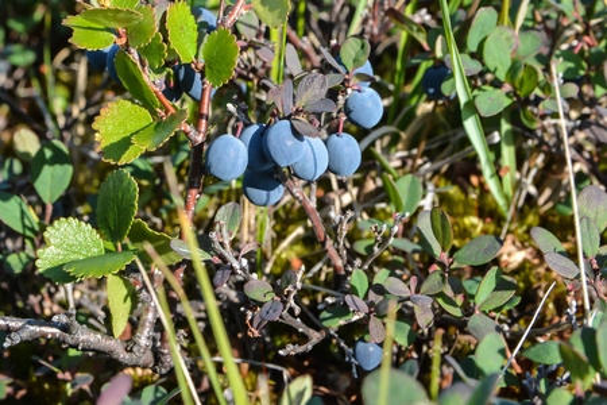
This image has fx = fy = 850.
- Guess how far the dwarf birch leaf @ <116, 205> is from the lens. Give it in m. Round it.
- 0.20 m.
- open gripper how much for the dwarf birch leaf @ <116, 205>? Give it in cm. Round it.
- It's about 1 cm across.
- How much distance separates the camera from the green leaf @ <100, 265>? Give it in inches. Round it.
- I'd say 7 in.
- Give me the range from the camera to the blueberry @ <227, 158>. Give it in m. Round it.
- Around 0.18 m.
